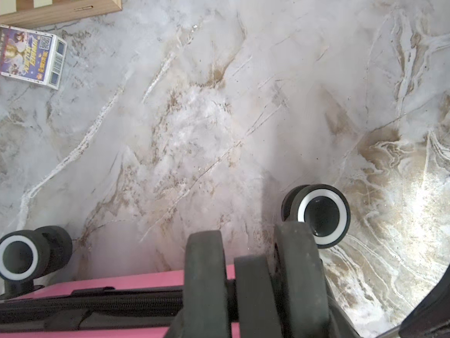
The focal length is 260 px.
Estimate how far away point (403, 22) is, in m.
0.271
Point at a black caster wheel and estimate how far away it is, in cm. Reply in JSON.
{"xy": [317, 205], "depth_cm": 23.8}
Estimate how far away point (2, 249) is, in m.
0.271
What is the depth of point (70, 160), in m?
0.326
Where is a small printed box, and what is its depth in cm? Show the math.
Position in the image: (28, 56)
Opposite edges: (22, 79), (34, 30)
Size in the image = √((34 - 22)² + (79 - 30)²) = 50 px
Actual size ≈ 5.9 cm
Depth = focal length · actual size / size in the image = 260 · 5.9 / 50 = 30.7 cm
